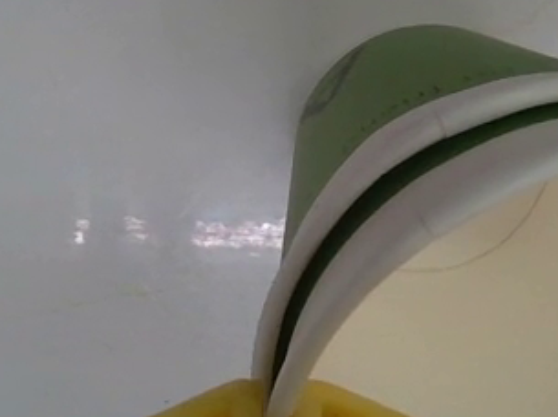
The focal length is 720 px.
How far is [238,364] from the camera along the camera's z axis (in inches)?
9.06

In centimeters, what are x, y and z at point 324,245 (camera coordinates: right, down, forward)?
(0.5, 0.4, 8.4)

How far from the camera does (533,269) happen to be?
5.10 inches

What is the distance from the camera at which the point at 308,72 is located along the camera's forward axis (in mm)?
192

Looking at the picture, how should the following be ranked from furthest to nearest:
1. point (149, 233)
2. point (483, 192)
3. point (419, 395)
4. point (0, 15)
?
point (149, 233), point (0, 15), point (419, 395), point (483, 192)

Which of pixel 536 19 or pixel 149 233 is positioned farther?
pixel 149 233

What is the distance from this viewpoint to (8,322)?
22.1 centimetres

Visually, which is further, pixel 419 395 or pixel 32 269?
pixel 32 269

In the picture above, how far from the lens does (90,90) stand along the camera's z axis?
0.19m

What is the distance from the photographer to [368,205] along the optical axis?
3.24 inches

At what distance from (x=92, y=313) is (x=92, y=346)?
0.01 m

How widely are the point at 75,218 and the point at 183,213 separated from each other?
0.03 meters

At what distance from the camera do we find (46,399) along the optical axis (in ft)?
0.77

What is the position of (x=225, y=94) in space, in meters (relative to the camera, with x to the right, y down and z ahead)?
(-0.014, -0.031, 0.194)

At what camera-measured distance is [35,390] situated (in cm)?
23.2

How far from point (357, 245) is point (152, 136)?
13.2 cm
